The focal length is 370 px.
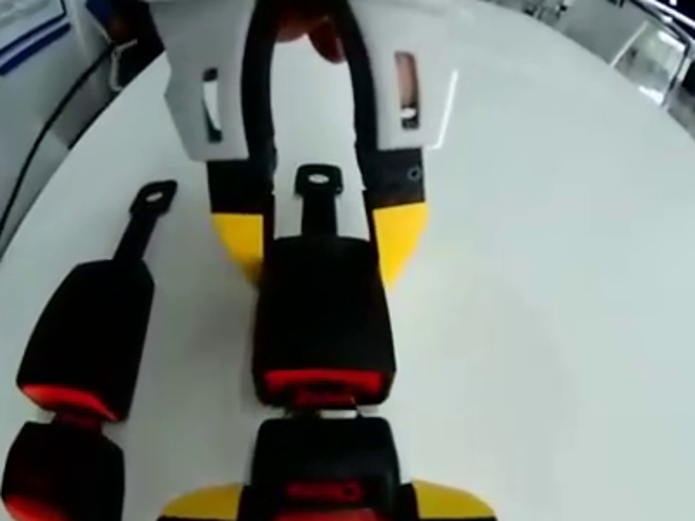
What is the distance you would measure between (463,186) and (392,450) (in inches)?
7.39

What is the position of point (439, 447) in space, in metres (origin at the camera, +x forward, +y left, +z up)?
(0.131, -0.039, -0.074)

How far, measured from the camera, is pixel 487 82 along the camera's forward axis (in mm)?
405

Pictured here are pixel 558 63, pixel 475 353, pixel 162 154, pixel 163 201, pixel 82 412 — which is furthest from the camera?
pixel 558 63

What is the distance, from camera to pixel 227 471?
117 millimetres

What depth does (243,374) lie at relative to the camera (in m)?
0.14

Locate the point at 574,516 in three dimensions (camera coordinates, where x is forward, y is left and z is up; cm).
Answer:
(11.1, -10.7, -10.7)

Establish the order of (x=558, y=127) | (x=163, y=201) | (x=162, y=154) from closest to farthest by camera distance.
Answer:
1. (x=163, y=201)
2. (x=162, y=154)
3. (x=558, y=127)

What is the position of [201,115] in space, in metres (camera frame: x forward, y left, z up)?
(0.112, 0.048, 0.052)

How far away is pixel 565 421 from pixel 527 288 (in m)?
0.08

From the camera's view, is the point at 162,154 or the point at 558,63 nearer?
the point at 162,154

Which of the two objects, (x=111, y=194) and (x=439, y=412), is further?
(x=111, y=194)

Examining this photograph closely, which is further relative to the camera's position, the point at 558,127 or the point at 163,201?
the point at 558,127

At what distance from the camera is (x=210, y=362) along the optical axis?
0.478ft

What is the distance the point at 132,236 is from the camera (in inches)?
7.17

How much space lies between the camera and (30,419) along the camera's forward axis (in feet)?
0.37

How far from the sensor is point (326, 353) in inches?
4.76

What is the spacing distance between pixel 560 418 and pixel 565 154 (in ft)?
0.89

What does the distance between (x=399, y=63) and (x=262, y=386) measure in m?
0.12

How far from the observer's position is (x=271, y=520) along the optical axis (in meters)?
0.09

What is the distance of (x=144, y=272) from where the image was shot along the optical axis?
0.503ft

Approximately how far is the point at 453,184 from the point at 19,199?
0.34 metres

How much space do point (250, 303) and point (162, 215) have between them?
9.0 centimetres
